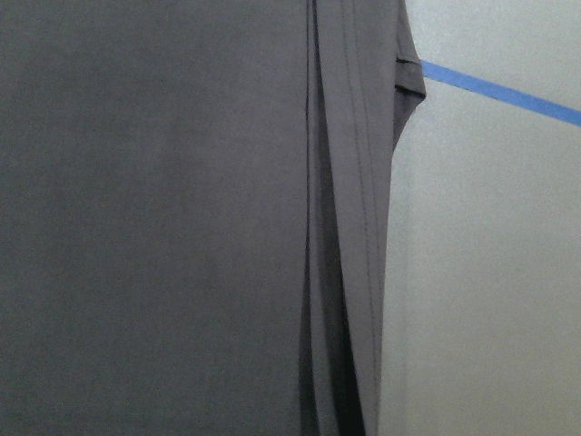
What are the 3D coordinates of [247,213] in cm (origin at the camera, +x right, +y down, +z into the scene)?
(-2.1, -0.1, 20.1)

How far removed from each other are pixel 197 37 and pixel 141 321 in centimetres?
14.3

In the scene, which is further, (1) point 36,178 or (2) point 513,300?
(2) point 513,300

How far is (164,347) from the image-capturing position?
0.182 metres

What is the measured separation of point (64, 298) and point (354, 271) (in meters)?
0.130

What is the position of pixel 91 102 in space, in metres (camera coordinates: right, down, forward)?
(-0.095, -0.054, 0.200)

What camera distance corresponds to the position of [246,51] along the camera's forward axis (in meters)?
0.221

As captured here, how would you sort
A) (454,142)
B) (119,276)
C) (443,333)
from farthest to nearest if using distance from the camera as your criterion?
(454,142)
(443,333)
(119,276)

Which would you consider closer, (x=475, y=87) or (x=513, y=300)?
(x=513, y=300)

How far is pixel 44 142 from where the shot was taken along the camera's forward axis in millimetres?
192

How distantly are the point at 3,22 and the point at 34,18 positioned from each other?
14 mm

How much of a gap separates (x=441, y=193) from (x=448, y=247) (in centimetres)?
2.9

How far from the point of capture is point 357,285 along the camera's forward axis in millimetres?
203

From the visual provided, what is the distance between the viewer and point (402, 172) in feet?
0.731

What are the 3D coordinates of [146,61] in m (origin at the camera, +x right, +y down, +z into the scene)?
(-0.072, -0.077, 0.209)

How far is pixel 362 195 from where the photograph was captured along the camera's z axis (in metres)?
0.213

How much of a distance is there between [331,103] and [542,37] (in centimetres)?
15.2

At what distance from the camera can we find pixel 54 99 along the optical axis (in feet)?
0.646

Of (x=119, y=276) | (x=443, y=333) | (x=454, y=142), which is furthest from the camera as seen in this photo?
(x=454, y=142)

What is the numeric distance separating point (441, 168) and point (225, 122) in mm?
118

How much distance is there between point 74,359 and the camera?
174 millimetres

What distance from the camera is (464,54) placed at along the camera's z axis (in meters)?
0.248

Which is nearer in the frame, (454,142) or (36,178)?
(36,178)
